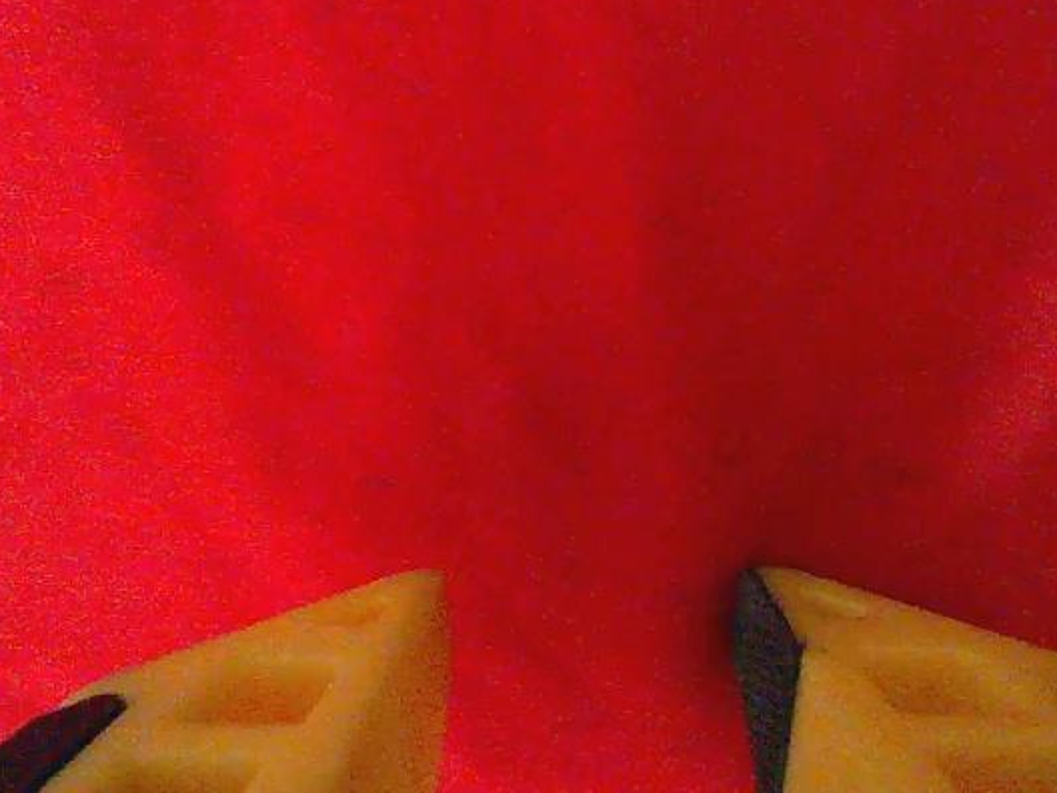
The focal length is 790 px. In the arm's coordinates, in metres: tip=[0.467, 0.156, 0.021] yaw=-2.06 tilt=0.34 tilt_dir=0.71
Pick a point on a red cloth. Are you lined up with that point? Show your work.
Red cloth: pixel (587, 223)
Going straight down, the gripper lands at: (610, 575)
Error right in the image ~ -0.002 m
Error up in the image ~ 0.046 m
Image right, in the arm's axes = (cos(yaw), sin(yaw)) = (cos(-2.06), sin(-2.06)) = (-0.470, -0.883)
Image up, in the arm's axes = (-sin(yaw), cos(yaw)) = (0.883, -0.470)
Move = error right * image right + error up * image up = -0.002 * (-0.470, -0.883) + 0.046 * (0.883, -0.470) = (0.042, -0.020) m
New position = tip + move = (0.467, 0.156) + (0.042, -0.020) = (0.509, 0.136) m
Distance to move = sqrt(0.042**2 + (-0.020)**2) = 0.047 m
Lined up (within 0.02 m)? 0.047 >= 0.02, so no
